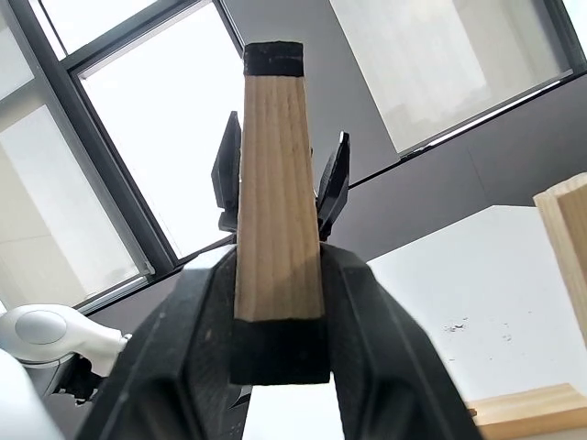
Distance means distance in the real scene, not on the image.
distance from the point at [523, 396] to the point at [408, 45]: 1689 millimetres
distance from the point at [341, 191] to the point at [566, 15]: 2089 millimetres
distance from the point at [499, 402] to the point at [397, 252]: 607 millimetres
